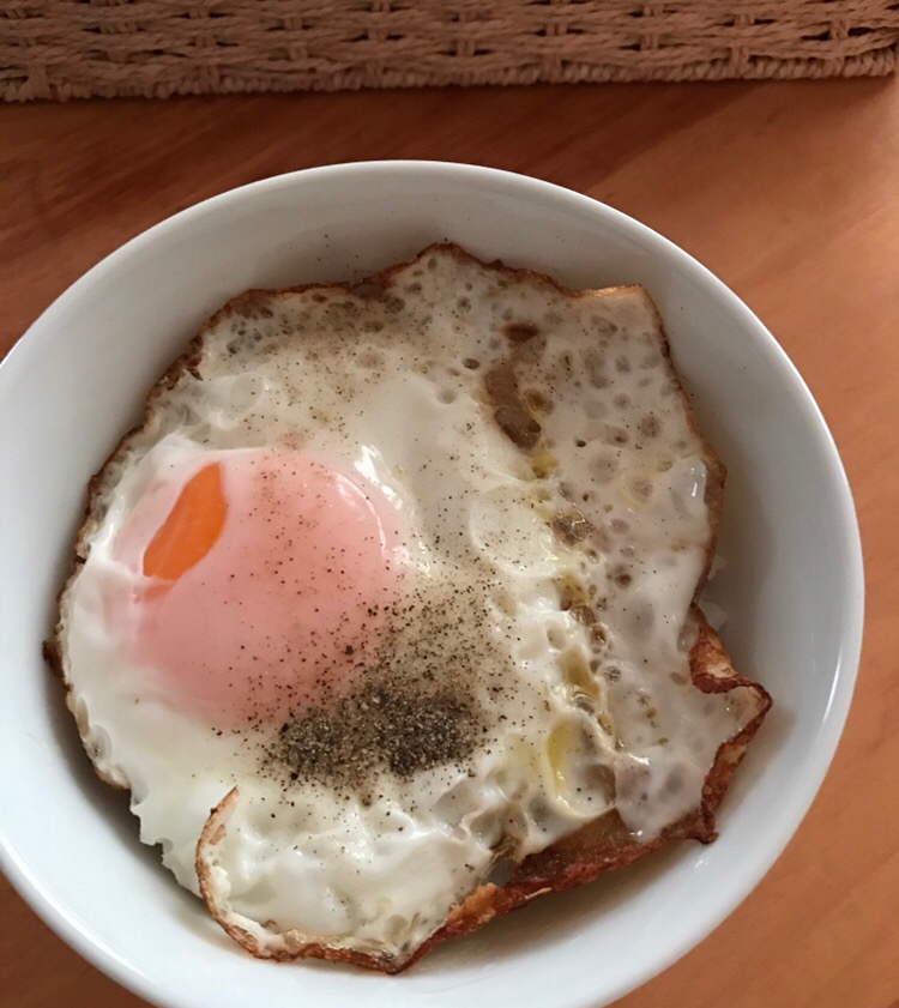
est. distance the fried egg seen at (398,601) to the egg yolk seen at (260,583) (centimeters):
2.0
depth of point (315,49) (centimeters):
28.1
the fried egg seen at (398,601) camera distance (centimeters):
24.9
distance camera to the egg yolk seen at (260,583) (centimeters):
24.7
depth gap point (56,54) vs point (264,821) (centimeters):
4.1
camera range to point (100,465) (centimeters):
25.7
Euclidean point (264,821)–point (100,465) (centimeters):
6.0
